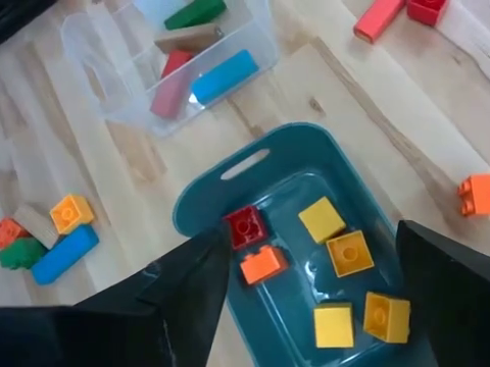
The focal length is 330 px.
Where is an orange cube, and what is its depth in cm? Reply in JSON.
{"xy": [263, 266], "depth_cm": 28.5}
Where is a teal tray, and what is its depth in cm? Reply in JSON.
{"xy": [205, 208], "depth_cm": 29.2}
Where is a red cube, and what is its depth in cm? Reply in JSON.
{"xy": [243, 226], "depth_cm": 31.2}
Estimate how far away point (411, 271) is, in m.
0.096
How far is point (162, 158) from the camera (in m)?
0.374
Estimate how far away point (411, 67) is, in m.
0.332
